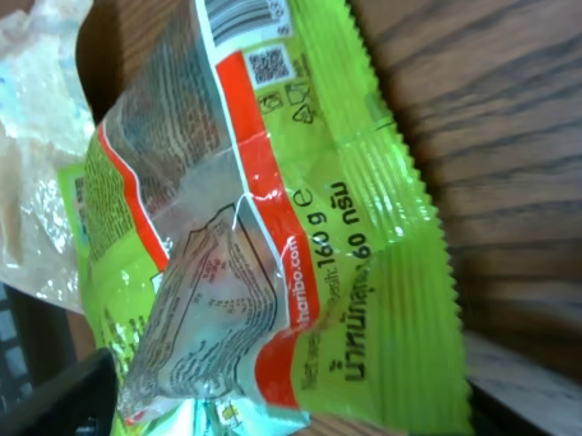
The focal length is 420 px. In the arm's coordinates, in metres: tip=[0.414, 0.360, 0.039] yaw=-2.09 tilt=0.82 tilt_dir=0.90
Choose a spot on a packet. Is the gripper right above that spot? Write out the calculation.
Packet: pixel (259, 222)
Spot straight below the gripper: (257, 372)
Gap right in the picture: about -0.012 m
Gap up in the picture: about 0.031 m
Picture right, in the arm's axes = (cos(yaw), sin(yaw)) = (cos(-2.09), sin(-2.09)) = (-0.496, -0.868)
Picture up, in the arm's axes = (-sin(yaw), cos(yaw)) = (0.868, -0.496)
Move = gap right * picture right + gap up * picture up = -0.012 * (-0.496, -0.868) + 0.031 * (0.868, -0.496) = (0.033, -0.005) m
Goal = tip + move = (0.414, 0.360) + (0.033, -0.005) = (0.447, 0.355) m
Length of the move = sqrt(0.033^2 + (-0.005)^2) = 0.033 m
Lined up (within 0.02 m)? 0.033 >= 0.02, so no
